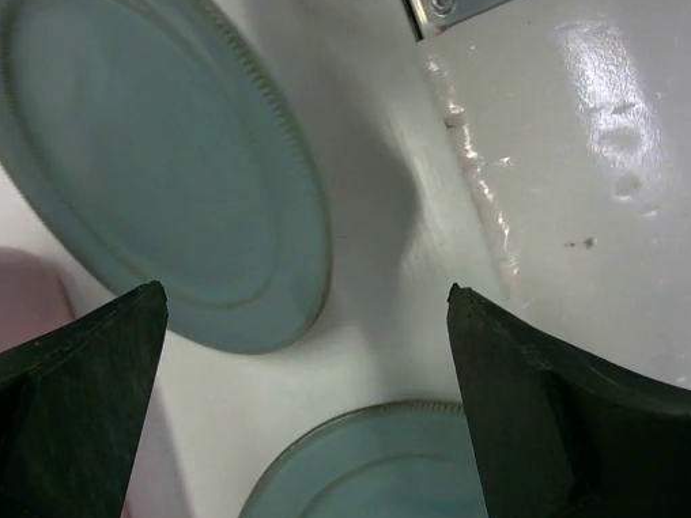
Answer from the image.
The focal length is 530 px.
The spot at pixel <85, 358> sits 3.9 inches from the camera.
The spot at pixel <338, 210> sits 11.1 inches from the camera.
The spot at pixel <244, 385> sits 11.9 inches from the camera.
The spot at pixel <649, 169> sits 9.4 inches from the camera.
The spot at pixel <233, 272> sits 10.7 inches from the camera.
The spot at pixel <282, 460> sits 11.1 inches from the camera.
